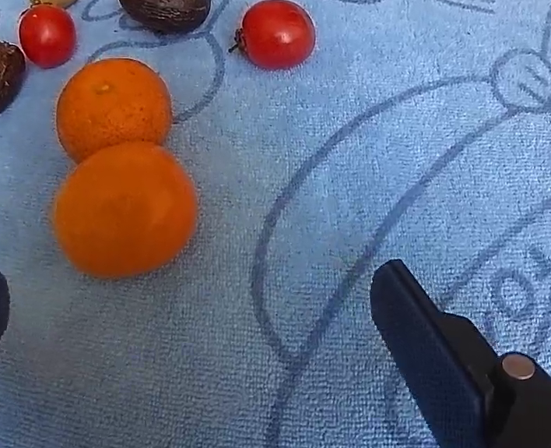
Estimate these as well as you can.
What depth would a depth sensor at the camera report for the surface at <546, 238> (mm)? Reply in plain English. It's roughly 145 mm from the lens.
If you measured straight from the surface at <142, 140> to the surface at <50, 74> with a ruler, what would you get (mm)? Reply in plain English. Roughly 75 mm in a straight line.
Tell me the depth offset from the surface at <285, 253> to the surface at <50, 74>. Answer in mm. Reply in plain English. Roughly 36 mm.
